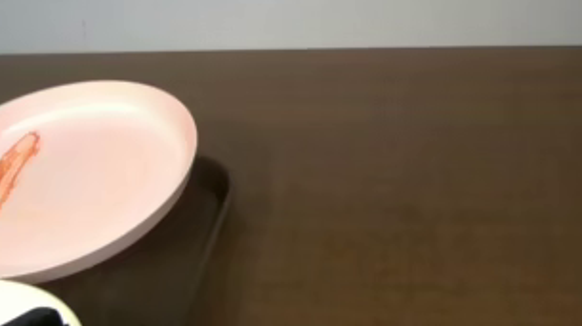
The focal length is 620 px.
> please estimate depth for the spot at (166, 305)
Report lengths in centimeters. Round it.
approximately 34 centimeters
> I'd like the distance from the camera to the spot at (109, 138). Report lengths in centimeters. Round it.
approximately 47 centimeters
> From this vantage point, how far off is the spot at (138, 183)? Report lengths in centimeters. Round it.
approximately 43 centimeters
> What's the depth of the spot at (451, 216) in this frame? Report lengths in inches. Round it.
approximately 15 inches
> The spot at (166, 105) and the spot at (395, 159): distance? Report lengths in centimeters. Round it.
approximately 17 centimeters
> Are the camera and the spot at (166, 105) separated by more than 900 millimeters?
nope
